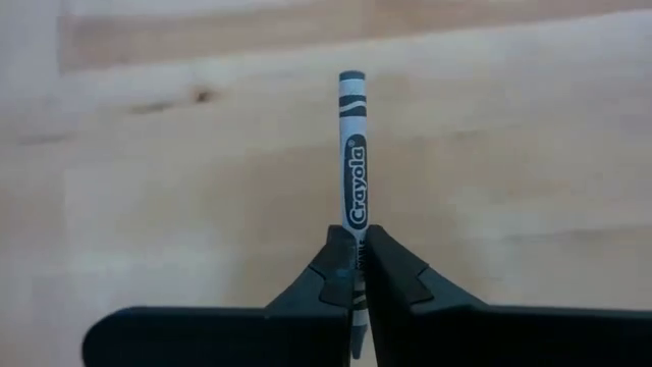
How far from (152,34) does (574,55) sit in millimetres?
169

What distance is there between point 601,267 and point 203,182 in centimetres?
15.6

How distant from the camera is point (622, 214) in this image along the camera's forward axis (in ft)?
0.403

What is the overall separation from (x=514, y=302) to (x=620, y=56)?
0.103 meters

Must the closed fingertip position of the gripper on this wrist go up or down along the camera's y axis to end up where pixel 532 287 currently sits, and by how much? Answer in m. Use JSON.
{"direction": "down", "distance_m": 0.019}

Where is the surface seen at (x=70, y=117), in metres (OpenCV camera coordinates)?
(-0.108, -0.029, 0.137)

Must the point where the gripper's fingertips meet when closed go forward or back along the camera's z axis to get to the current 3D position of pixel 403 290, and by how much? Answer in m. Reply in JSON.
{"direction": "back", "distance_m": 0.045}

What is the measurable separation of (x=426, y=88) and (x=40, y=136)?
160 mm

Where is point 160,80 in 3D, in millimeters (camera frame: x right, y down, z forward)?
(-69, -44, 135)

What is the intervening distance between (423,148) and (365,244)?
5.5 cm

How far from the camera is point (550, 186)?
0.409 ft

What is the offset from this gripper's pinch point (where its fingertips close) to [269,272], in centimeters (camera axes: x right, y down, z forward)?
(-3.3, 1.5, 1.9)

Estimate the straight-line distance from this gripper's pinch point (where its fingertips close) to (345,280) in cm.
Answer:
4.1

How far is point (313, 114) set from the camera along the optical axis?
13.1 centimetres

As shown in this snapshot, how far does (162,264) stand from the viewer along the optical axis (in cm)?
13.2

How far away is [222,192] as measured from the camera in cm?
13.1

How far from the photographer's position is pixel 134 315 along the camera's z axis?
0.111 ft

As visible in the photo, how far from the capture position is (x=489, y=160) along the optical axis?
12.6cm

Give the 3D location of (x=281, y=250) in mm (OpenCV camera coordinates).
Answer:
(-18, 25, 129)

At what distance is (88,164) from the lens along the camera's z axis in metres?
0.135

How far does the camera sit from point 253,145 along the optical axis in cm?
13.2

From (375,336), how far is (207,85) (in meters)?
0.112
